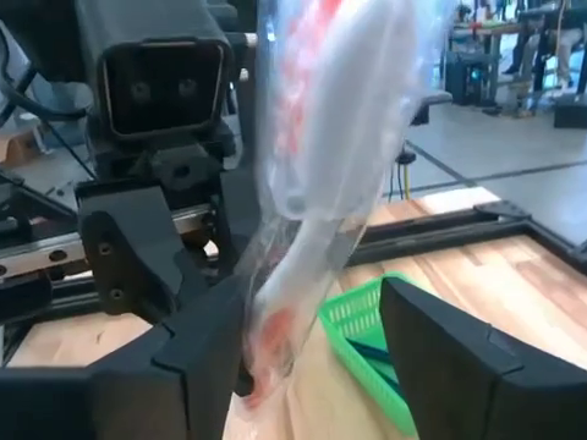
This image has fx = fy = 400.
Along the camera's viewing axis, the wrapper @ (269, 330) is 0.11 metres out.
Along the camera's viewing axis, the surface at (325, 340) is 0.45 metres out.
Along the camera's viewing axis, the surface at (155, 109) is 0.15 metres out.
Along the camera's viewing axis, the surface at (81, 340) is 0.50 metres out.
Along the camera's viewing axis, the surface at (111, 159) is 0.15 metres out.
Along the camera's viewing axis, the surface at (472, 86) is 4.50 metres out.
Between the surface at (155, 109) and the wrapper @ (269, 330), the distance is 0.10 metres.
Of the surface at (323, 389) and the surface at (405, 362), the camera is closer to the surface at (405, 362).
